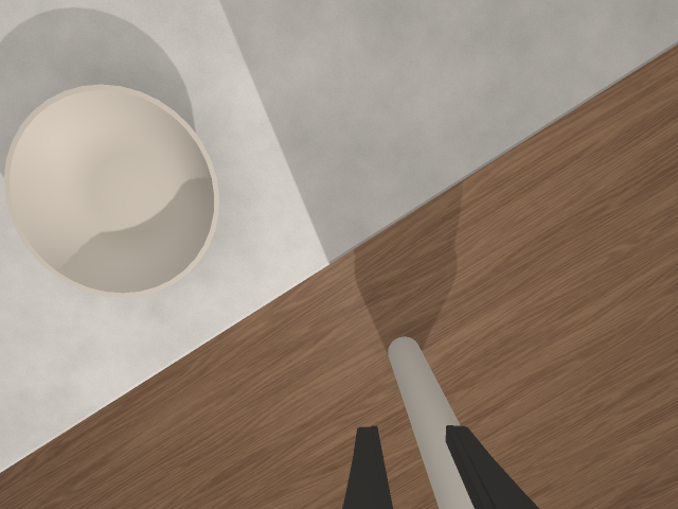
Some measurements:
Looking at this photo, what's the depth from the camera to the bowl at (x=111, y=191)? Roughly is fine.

27 cm

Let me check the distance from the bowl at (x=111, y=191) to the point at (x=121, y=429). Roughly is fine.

119 cm

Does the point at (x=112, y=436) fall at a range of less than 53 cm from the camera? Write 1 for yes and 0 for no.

0

